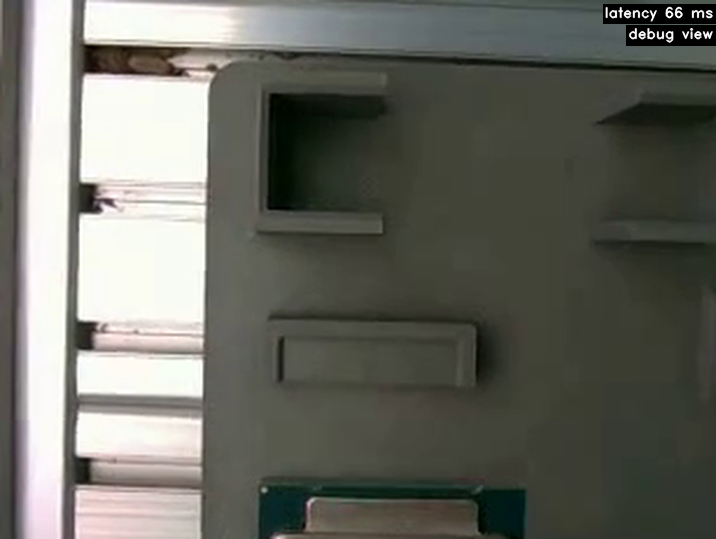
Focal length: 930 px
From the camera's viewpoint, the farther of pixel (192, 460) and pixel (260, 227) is pixel (192, 460).
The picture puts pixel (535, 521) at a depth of 0.265 m.
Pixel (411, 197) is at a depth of 0.259 m.
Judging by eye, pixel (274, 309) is 0.258 m from the camera.
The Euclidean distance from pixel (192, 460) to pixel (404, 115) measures 0.117 m.
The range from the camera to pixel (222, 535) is 0.261 m.
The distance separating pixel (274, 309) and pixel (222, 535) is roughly 0.066 m.
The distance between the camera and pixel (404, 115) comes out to 0.258 m.
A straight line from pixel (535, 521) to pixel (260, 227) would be 0.120 m long.
